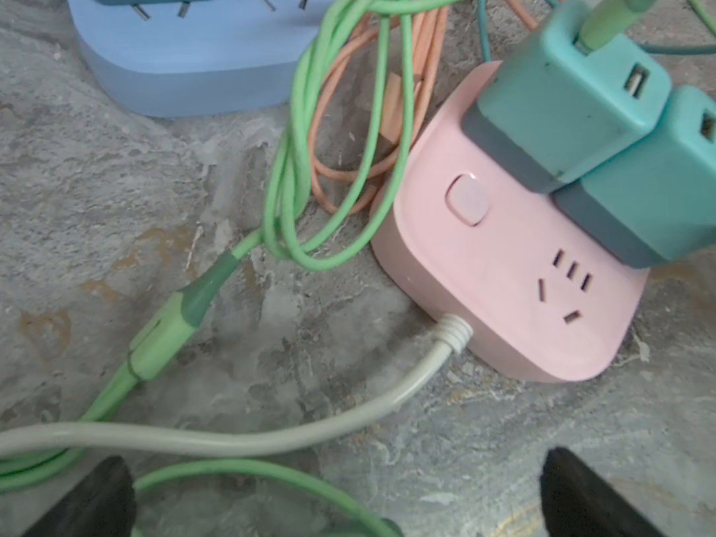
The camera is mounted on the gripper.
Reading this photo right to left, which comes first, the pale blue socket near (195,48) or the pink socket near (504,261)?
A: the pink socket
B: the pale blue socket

A

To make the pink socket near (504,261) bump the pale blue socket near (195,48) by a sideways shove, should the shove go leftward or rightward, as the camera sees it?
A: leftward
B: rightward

A

